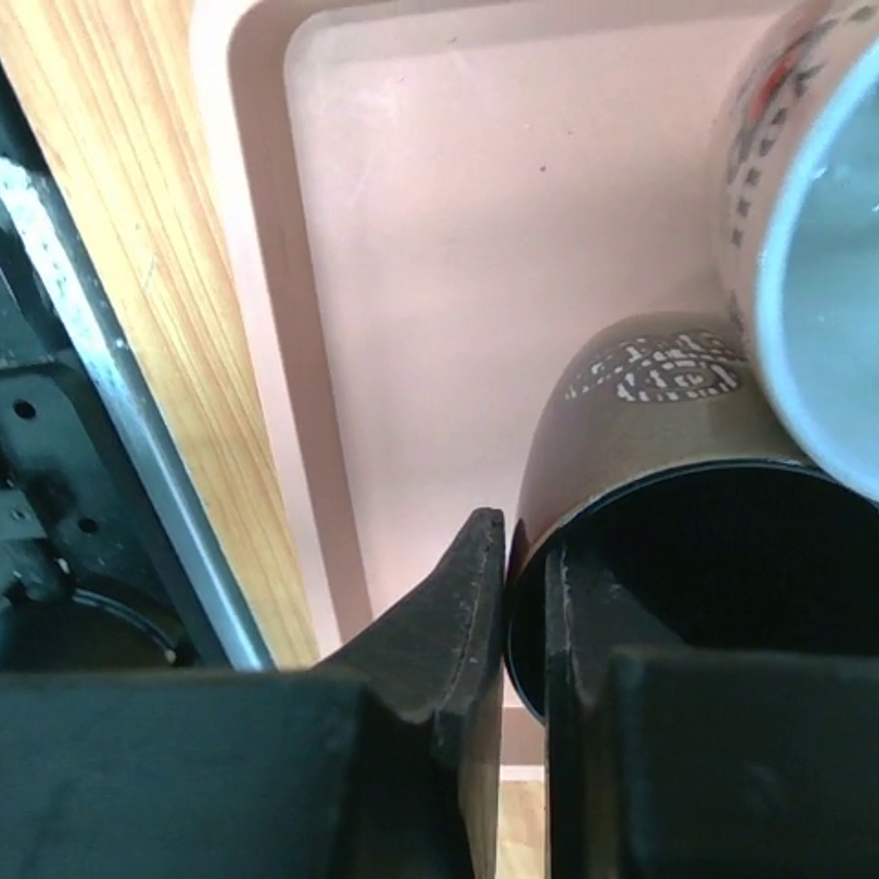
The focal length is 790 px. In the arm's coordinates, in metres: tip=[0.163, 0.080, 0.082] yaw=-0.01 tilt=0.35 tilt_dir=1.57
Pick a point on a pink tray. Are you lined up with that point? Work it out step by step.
Pink tray: at (458, 141)
Where the gripper would land: (502, 389)
Offset right in the picture ≈ -0.009 m
Offset up in the picture ≈ 0.060 m
Picture right, in the arm's axes = (cos(yaw), sin(yaw)) = (cos(-0.01), sin(-0.01)) = (1.000, -0.010)
Picture up, in the arm's axes = (-sin(yaw), cos(yaw)) = (0.010, 1.000)
Move = offset right × picture right + offset up × picture up = -0.009 × (1.000, -0.010) + 0.060 × (0.010, 1.000) = (-0.008, 0.060) m
New position = tip + move = (0.163, 0.080) + (-0.008, 0.060) = (0.155, 0.140) m
Distance to move = √((-0.008)² + 0.060²) = 0.061 m
Lined up (within 0.02 m)? 0.061 ≥ 0.02, so no
